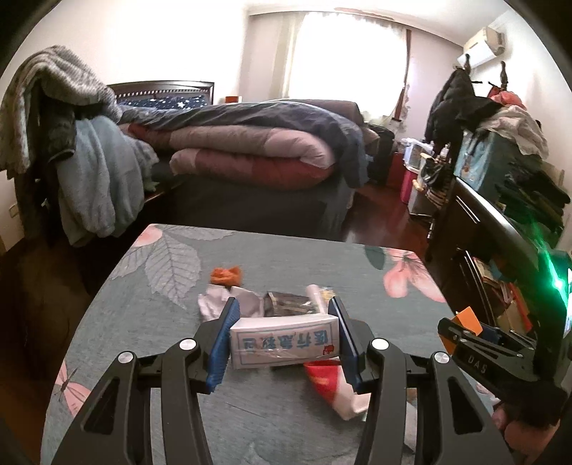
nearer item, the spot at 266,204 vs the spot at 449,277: spot at 266,204
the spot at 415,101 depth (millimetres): 2036
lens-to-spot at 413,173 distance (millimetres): 1987
